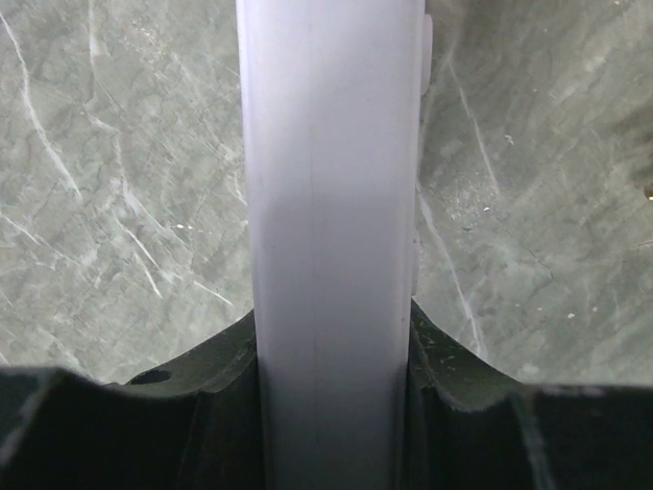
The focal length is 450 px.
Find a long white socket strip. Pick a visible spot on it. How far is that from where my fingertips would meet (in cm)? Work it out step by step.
Where the fingertips would meet: at (345, 295), depth ≈ 14.9 cm
Long white socket strip: at (330, 41), depth ≈ 7.0 cm
Forward = object depth − fingertip depth = 7.0 − 14.9 = -7.9 cm
Right of the fingertips ≈ 0.1 cm
Down from the fingertips ≈ -4.9 cm
Total distance = √(forward² + right² + down²) = √((-7.9)² + 0.1² + (-4.9)²) = 9.3 cm
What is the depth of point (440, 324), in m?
0.214
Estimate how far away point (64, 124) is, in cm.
18.3
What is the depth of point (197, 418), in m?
0.058
